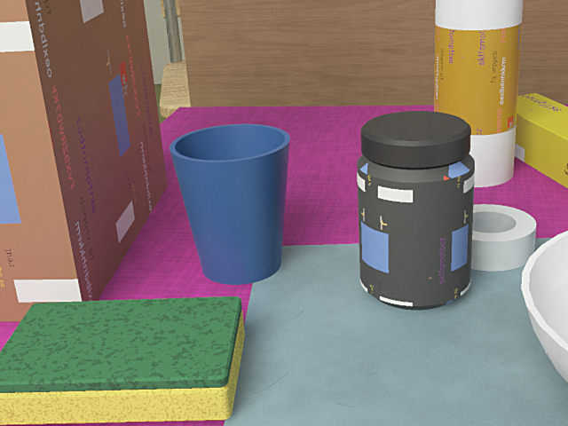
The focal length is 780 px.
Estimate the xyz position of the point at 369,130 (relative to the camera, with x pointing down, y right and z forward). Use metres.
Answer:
(-0.042, 0.044, 0.400)

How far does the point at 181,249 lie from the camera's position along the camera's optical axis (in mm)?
511

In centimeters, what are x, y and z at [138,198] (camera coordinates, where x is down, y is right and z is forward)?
(-1.0, -10.0, 53.7)

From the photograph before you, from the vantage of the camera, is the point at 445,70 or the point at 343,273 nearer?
the point at 343,273

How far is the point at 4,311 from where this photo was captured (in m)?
0.43

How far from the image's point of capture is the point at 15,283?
42.7 centimetres

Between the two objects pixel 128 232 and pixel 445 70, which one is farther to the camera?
pixel 445 70

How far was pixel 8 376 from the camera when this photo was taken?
1.127ft

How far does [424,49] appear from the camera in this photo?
83.1cm

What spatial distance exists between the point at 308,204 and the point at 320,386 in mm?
222

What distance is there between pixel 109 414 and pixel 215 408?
47 mm

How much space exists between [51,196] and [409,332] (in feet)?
0.65

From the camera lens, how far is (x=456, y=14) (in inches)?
21.08

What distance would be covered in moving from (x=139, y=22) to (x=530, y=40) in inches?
17.31

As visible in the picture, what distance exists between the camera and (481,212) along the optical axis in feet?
1.60

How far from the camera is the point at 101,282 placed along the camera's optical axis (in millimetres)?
460

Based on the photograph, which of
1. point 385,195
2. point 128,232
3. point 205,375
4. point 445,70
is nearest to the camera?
point 205,375

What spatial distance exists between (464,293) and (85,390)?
211 millimetres

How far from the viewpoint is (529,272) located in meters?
0.34

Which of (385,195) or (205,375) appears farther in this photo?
(385,195)

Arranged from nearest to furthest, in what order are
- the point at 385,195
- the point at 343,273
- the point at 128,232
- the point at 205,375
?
the point at 205,375 < the point at 385,195 < the point at 343,273 < the point at 128,232

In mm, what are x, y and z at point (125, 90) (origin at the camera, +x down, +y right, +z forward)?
(-80, -104, 515)

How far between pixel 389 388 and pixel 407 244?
0.254 feet
